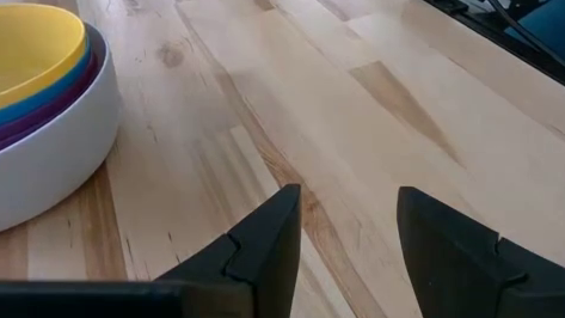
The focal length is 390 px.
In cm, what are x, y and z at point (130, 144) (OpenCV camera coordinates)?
(-9.9, -1.0, 26.4)

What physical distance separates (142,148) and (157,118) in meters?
0.029

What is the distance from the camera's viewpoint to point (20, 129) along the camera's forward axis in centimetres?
19.4

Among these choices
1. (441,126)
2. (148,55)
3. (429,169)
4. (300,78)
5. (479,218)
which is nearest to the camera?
(479,218)

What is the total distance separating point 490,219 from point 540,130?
9.2 centimetres

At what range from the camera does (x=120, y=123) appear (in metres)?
0.279

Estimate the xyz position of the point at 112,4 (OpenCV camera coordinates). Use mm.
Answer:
(-176, -162, 411)

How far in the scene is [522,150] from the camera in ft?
0.781

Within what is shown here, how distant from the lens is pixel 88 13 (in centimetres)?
39.8

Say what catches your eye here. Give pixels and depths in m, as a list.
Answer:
- white bowl [41,167]: 0.194 m

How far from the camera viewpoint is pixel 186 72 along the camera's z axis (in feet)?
1.043

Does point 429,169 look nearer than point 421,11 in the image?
Yes

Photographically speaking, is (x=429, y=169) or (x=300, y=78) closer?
(x=429, y=169)

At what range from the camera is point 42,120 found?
0.651 feet

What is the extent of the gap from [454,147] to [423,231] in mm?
180

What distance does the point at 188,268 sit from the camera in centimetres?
6.5

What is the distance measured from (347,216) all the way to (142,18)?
29.6 cm

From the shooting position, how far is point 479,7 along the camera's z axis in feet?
1.121
